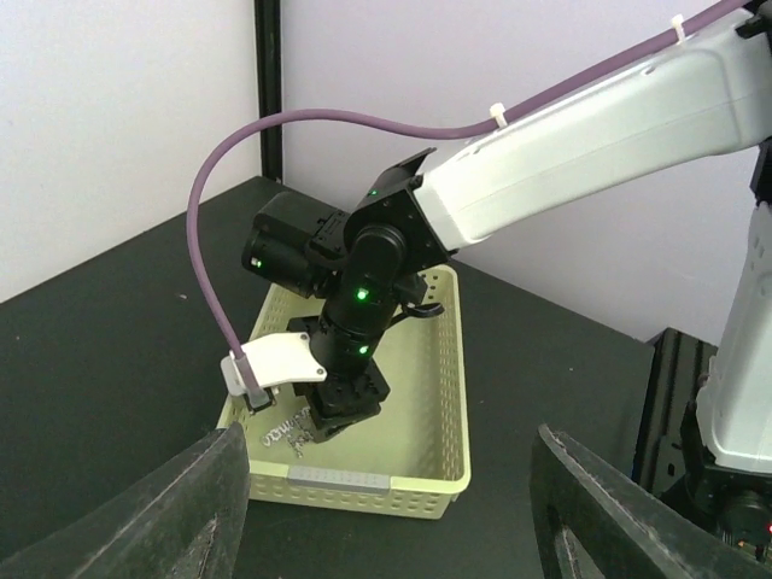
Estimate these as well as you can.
How far off is the pale yellow perforated basket at (398, 463) from whoever took this picture?
[A] 69.9 cm
[B] 47.2 cm
[C] 31.9 cm
[D] 103.5 cm
[B]
Which way should you move, and how far in each direction, so you point directly at the pale yellow perforated basket at (398, 463)?
[A] right 0.7 cm, then down 28.6 cm
[B] right 0.7 cm, then up 28.6 cm
[A]
